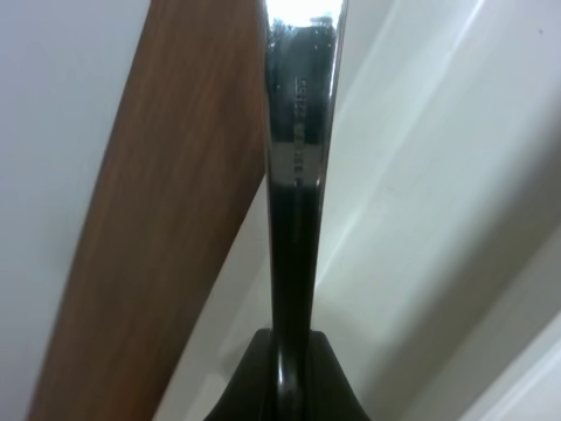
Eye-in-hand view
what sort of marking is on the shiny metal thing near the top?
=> small stamped lettering
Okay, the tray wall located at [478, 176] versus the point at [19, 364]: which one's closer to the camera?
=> the tray wall located at [478, 176]
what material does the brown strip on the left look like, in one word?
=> wood
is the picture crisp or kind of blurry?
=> kind of blurry
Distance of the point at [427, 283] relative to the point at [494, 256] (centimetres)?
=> 3.2 cm
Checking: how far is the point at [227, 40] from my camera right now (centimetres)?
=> 23.8 cm
